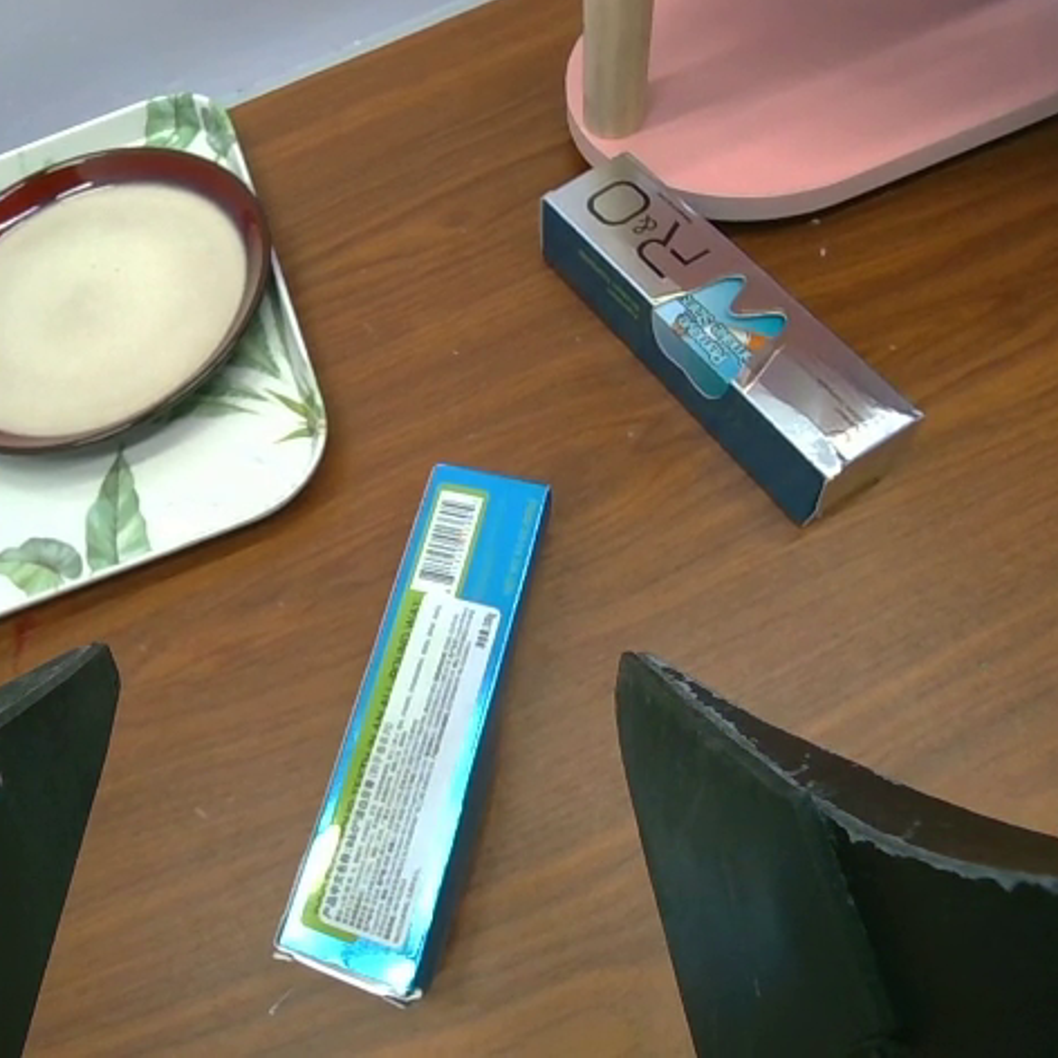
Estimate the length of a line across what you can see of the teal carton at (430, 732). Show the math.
True span ~ 18.7 cm
Edges: (347, 980), (515, 479)
Span in the image = sqrt((515 - 347)**2 + (980 - 479)**2) = 528 px
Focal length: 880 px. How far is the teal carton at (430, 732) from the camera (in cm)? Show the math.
Depth = focal length * true span / span in the image = 880 * 18.7 / 528 = 31.2 cm
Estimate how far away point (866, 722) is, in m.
0.32
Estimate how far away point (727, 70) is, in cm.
43.5
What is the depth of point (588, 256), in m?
0.40
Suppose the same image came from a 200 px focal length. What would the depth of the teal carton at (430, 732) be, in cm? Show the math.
Depth = focal length * true span / span in the image = 200 * 18.7 / 528 = 7.1 cm
